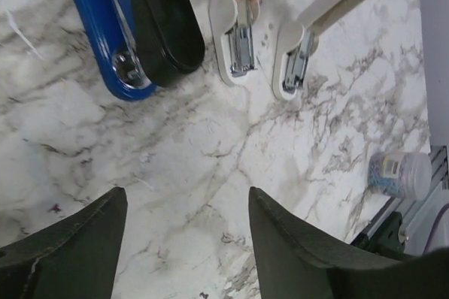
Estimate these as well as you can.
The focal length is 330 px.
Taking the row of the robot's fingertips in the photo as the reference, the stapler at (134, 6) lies above it.
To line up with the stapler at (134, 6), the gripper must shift left.
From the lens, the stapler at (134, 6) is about 14.8 cm away.
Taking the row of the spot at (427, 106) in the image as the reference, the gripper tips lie below it.
